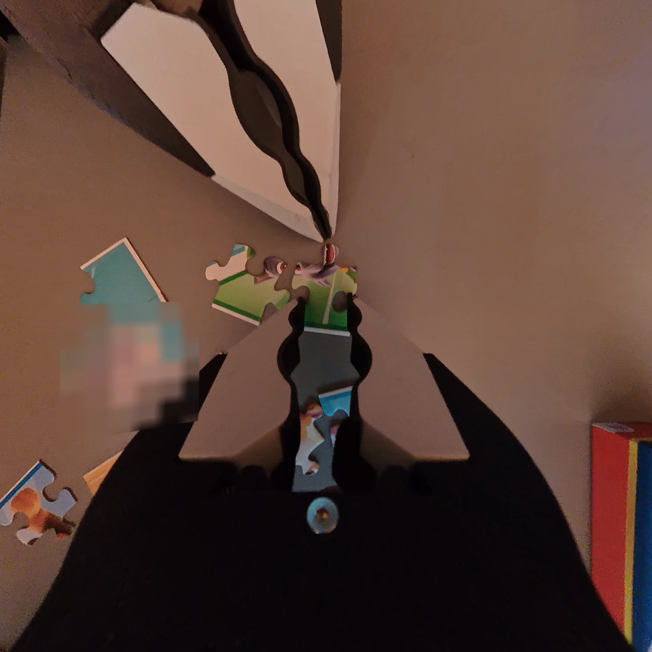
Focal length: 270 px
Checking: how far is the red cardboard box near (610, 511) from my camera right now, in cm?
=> 13.8 cm
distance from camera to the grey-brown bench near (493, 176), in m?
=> 0.152 m
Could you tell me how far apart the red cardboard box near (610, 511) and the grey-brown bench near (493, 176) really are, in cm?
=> 18.5 cm
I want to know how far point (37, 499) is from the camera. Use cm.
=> 16.3 cm
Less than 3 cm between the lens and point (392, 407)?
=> no
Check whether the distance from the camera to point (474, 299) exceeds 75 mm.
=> yes
